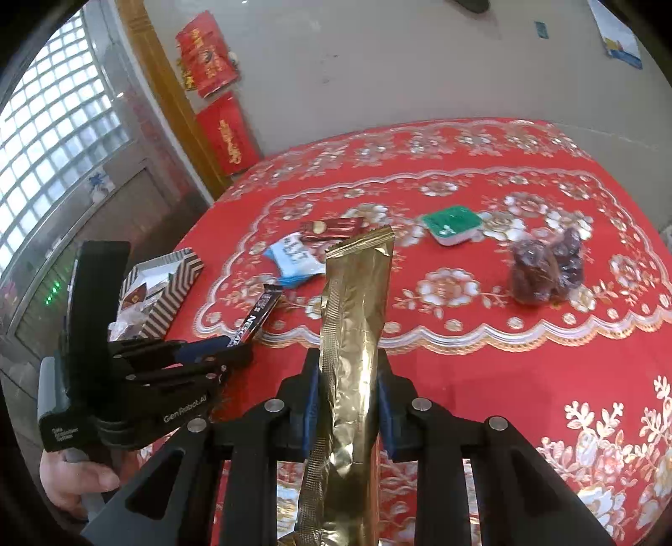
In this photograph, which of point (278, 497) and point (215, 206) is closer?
point (278, 497)

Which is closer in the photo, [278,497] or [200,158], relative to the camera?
[278,497]

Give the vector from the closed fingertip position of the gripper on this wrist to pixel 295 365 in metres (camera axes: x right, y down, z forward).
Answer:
(-0.040, 0.025, 0.071)

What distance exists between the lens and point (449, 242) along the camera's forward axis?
0.733ft

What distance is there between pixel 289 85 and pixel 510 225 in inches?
25.00

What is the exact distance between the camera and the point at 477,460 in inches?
2.31

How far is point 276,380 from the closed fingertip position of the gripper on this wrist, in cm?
9.4

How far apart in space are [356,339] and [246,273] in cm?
23.8

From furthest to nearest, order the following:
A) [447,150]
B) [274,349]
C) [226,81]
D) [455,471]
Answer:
[226,81]
[447,150]
[274,349]
[455,471]

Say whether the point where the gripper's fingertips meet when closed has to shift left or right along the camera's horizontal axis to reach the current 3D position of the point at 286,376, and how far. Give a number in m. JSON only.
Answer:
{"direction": "left", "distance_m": 0.046}

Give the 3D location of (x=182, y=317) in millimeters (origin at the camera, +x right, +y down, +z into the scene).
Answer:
(-213, 37, 294)

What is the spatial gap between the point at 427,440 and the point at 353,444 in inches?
1.33

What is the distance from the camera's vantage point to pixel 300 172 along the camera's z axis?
482 mm

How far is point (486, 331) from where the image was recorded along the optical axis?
16.7 cm

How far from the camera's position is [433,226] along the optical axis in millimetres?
230

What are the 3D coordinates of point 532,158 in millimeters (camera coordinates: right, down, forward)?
(306, -210, 293)

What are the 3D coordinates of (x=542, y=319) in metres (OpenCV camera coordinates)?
(0.152, 0.023, 0.154)

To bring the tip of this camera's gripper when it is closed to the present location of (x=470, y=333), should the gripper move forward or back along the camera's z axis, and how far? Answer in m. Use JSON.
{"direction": "forward", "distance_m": 0.041}

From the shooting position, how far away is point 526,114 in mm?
408

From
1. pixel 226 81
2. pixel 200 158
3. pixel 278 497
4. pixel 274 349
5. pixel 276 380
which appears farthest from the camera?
pixel 200 158

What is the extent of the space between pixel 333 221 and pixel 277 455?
267mm

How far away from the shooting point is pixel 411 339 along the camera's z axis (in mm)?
184

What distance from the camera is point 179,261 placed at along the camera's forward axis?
358 millimetres

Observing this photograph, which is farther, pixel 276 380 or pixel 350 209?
pixel 350 209

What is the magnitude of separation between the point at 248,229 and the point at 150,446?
0.334 meters

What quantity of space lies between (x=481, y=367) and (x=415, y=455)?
0.113 m

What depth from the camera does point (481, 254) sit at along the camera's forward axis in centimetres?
21.3
